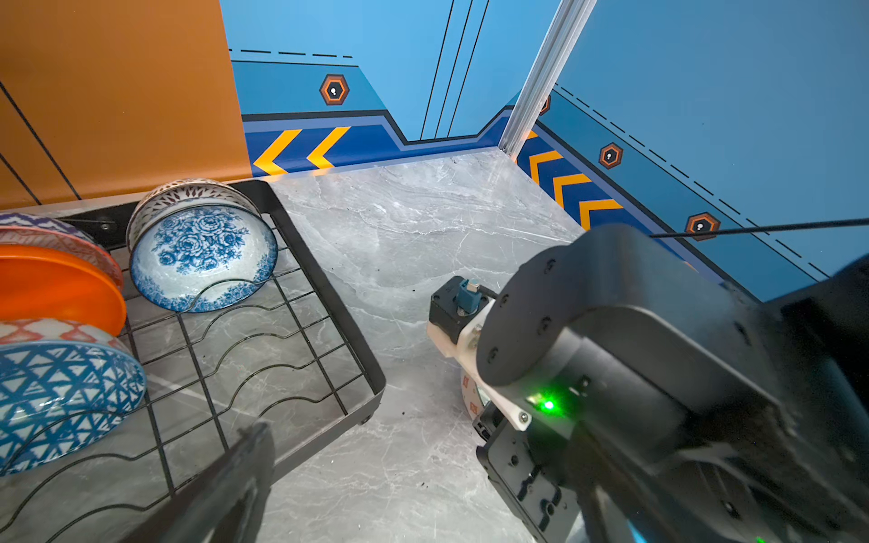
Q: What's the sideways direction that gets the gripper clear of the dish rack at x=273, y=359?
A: Right.
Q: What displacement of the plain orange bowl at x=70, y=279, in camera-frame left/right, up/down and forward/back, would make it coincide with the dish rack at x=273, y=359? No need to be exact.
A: 11 cm to the right / 8 cm down / 8 cm forward.
